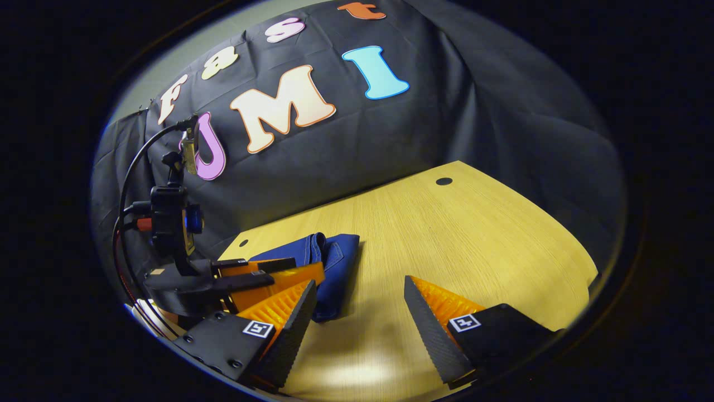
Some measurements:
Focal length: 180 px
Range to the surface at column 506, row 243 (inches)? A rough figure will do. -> That's 10 inches.
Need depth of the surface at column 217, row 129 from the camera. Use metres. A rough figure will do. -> Estimated at 0.51 metres.
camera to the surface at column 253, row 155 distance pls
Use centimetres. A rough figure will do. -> I'd estimate 59 centimetres.
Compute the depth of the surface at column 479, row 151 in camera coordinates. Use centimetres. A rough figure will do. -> The camera is 67 centimetres from the surface at column 479, row 151.
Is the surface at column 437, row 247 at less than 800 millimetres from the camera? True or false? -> true
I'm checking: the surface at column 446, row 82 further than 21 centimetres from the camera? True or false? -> true
